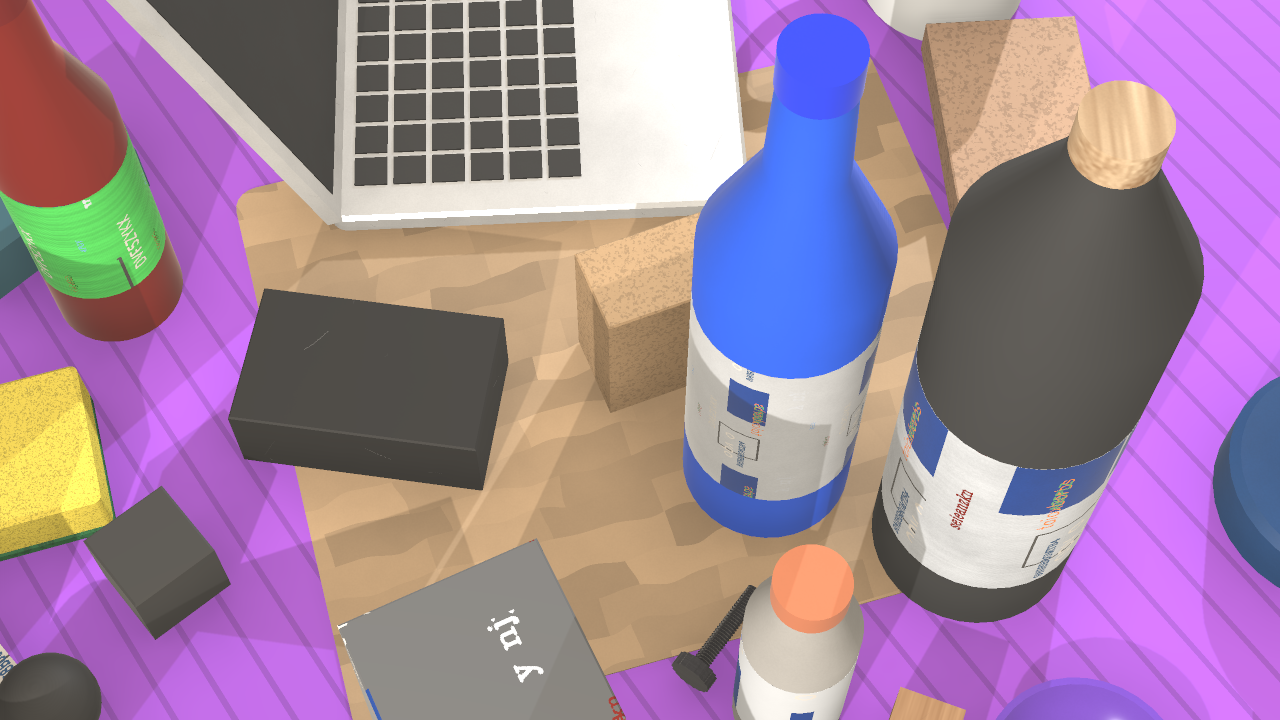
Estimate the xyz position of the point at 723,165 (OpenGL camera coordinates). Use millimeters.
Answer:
(41, 96, -937)

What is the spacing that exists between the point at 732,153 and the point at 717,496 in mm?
194

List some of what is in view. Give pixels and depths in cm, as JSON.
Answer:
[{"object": "bottle", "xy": [799, 640], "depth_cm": 70.6}]

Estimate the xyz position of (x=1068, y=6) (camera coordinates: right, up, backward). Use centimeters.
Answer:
(22.6, 18.6, -100.2)

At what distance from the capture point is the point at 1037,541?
75.9 centimetres

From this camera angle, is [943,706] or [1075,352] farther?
[943,706]

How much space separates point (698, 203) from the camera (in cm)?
92.7

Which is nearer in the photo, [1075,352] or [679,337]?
[1075,352]

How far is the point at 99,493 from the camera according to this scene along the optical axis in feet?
2.721

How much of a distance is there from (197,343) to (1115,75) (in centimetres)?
48.2

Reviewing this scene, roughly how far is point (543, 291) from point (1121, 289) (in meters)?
0.362

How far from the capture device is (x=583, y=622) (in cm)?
83.3

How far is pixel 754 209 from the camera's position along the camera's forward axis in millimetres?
669

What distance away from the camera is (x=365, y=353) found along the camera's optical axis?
0.850 m

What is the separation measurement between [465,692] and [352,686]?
0.220 meters

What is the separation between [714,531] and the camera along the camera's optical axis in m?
0.855

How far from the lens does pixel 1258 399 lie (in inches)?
33.49
